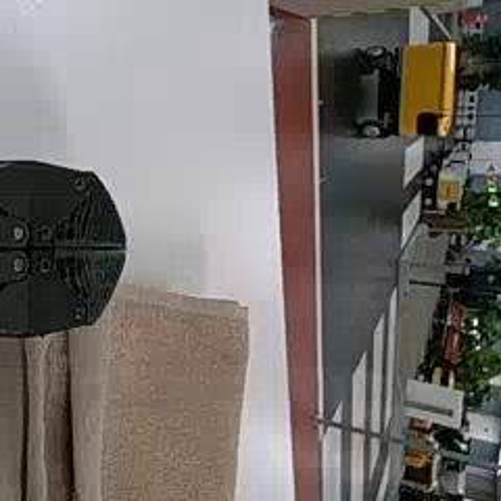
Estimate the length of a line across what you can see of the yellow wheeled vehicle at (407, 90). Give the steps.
Real span ≈ 70.4 cm
Edge pixels: (407, 46), (407, 134)
Span in the image = 134 − 46 = 88 px
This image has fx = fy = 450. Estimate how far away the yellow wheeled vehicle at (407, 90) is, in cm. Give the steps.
Depth = focal length × real span ÷ span in the image = 450 × 70.4 ÷ 88 = 360.0 cm
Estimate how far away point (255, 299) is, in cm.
48.8
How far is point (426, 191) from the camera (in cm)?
886.3
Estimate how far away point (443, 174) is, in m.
8.601
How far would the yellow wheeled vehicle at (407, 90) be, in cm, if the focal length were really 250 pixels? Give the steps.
Depth = focal length × real span ÷ span in the image = 250 × 70.4 ÷ 88 = 200.0 cm
